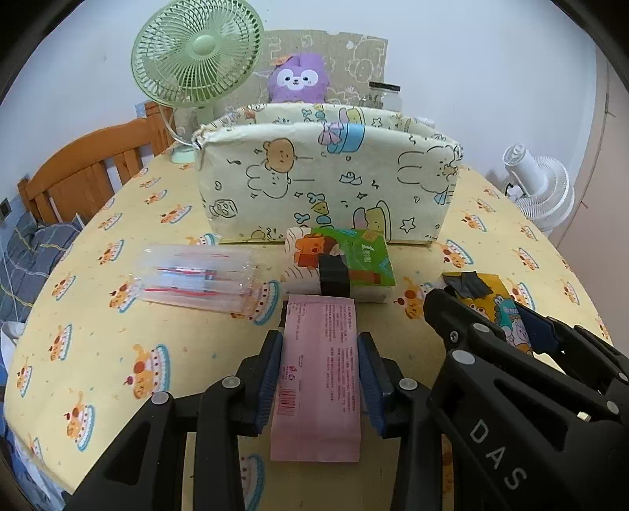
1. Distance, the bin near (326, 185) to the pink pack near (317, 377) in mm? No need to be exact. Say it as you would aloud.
one hundred twenty-one millimetres
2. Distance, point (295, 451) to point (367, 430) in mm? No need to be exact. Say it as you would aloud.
forty millimetres
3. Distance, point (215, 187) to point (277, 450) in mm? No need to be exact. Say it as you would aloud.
one hundred sixty millimetres
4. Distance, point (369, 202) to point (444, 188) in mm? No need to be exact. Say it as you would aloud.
sixty-two millimetres
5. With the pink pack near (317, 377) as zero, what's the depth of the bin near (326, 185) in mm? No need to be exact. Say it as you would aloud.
fifty-five millimetres
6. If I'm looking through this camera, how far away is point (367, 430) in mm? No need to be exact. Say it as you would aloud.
one hundred two millimetres
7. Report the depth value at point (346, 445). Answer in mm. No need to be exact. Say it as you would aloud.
eighty-three millimetres
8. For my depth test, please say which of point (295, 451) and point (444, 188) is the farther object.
point (444, 188)
